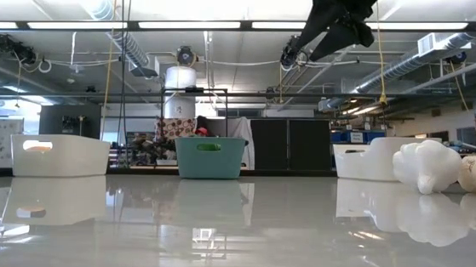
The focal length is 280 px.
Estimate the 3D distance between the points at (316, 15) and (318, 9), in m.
0.009
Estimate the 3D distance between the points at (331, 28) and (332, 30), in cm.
0.4
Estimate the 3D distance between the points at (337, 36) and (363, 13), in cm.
4.7
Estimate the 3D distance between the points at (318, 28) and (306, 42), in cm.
2.5
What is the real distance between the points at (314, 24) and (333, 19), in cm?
2.6
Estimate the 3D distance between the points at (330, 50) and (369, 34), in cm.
6.5
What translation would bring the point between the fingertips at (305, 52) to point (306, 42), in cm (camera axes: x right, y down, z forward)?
-0.8, -0.7, -2.9
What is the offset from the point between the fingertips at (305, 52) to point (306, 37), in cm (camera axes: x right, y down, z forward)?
-0.8, -1.2, -3.2
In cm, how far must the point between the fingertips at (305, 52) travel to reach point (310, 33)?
4.0
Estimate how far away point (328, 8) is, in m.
0.398
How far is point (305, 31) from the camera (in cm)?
41.8
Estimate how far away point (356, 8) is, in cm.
43.0
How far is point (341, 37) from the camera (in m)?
0.447
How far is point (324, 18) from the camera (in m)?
0.393
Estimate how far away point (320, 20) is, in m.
0.399
